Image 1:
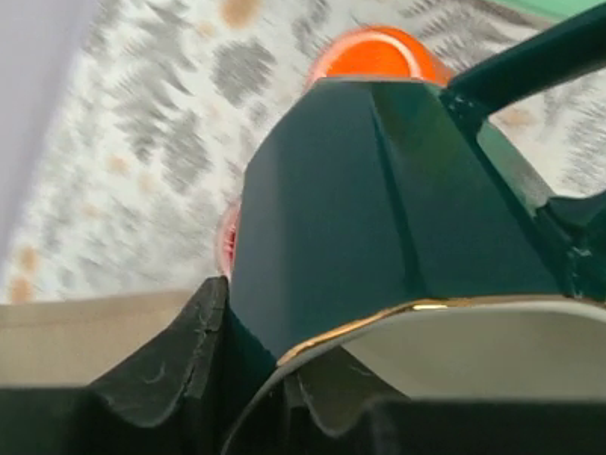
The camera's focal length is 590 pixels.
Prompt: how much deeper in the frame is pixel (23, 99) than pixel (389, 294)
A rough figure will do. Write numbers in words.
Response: fifty centimetres

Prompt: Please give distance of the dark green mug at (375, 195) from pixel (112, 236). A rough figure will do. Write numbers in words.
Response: fifty centimetres

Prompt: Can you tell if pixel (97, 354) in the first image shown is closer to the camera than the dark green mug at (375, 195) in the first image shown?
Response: no

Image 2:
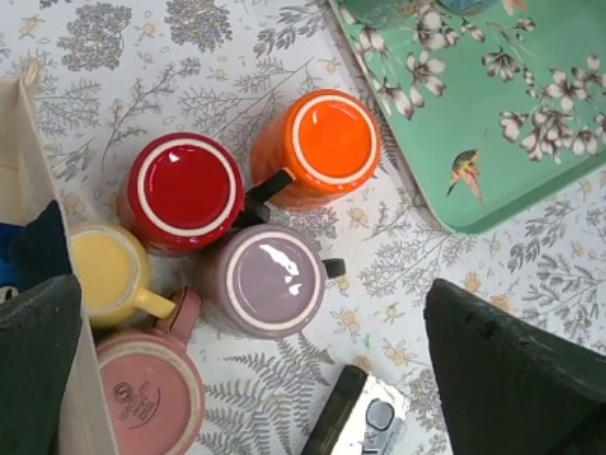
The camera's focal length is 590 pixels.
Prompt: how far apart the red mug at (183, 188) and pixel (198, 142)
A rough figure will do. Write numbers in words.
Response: three centimetres

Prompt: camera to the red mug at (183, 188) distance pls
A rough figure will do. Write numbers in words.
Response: forty-one centimetres

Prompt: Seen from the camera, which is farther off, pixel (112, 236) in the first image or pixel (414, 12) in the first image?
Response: pixel (112, 236) in the first image

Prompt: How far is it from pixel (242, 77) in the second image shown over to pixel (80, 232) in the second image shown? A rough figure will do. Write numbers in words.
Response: twenty-three centimetres

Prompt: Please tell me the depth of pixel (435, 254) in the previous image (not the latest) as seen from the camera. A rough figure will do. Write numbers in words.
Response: nine centimetres

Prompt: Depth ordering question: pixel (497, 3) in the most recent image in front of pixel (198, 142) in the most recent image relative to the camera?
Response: no

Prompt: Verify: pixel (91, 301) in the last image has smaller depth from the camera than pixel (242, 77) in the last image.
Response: yes

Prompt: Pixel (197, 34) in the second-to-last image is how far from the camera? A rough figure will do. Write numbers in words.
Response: fifty-three centimetres

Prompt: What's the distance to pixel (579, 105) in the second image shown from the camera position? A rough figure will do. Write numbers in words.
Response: sixty-five centimetres

